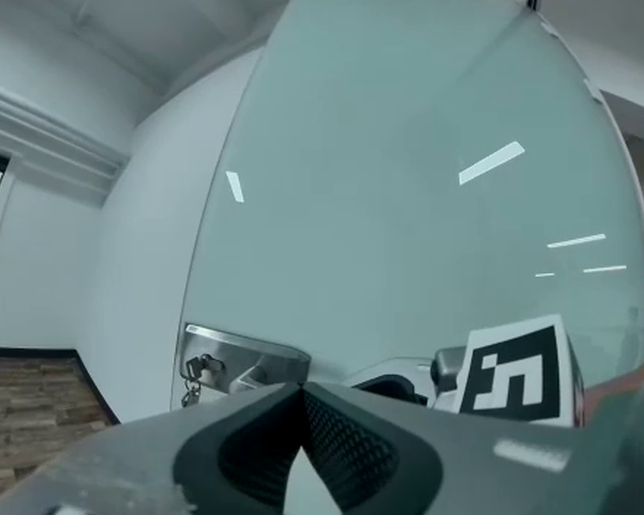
> Quick one: depth of the plate at x=245, y=365?
1) 6.4 inches
2) 4.6 inches
3) 12.7 inches
4) 9.1 inches
4) 9.1 inches
> Depth of the spot at pixel x=312, y=296 from the viewer?
1) 9.9 inches
2) 19.1 inches
1) 9.9 inches
> Of the spot at pixel x=315, y=240 and the spot at pixel x=217, y=114, which is a longer way from the camera?
1) the spot at pixel x=315, y=240
2) the spot at pixel x=217, y=114
2) the spot at pixel x=217, y=114
> Measure how far the plate at x=245, y=365 and the spot at pixel x=106, y=205 are from each other.
1) 384.6 inches
2) 185.6 inches
3) 43.2 inches
4) 89.5 inches
4) 89.5 inches
> What distance is there between the spot at pixel x=248, y=381 and the spot at pixel x=312, y=296?
1) 34.8 inches
2) 4.6 inches
3) 9.0 inches
4) 17.7 inches
2) 4.6 inches
> how about the spot at pixel x=236, y=66, is it farther than 20 inches from the camera
1) No
2) Yes
2) Yes
> How far from the camera would you say the spot at pixel x=116, y=104 is?
1) 87.5 inches
2) 54.5 inches
3) 34.0 inches
2) 54.5 inches
> How far from the camera would you say the spot at pixel x=106, y=205 is?
1) 173.3 inches
2) 56.0 inches
3) 98.5 inches
2) 56.0 inches
